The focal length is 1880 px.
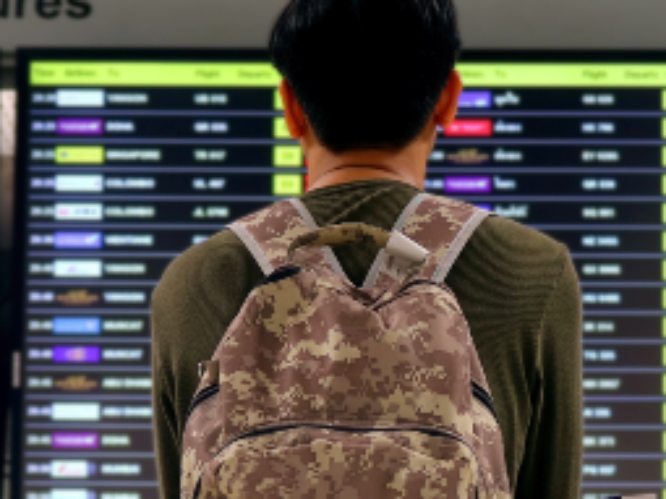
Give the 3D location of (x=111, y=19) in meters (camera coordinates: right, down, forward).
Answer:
(-0.50, -0.51, 4.31)

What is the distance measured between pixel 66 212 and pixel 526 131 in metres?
1.02

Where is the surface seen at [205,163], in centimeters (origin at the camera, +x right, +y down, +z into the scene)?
(-28, -19, 417)

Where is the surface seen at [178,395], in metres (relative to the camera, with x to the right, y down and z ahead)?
(-0.15, 0.14, 1.82)

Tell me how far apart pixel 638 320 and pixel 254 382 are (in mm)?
2477

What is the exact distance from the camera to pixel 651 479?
13.0 feet

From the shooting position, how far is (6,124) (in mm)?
4290

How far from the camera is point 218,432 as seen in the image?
1.66 metres

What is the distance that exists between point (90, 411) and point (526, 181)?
3.49 ft

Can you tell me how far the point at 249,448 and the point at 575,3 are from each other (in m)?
2.80

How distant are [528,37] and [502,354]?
2.55m

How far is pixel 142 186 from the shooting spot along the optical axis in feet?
13.7

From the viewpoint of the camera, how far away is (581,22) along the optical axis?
4.24 metres

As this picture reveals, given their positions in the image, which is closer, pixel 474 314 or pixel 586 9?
pixel 474 314

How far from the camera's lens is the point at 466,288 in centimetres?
177

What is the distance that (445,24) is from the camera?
183 cm

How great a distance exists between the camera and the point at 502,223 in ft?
5.97

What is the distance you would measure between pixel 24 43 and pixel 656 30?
142cm

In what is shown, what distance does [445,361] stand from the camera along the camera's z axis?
1642mm

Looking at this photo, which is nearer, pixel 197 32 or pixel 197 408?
pixel 197 408
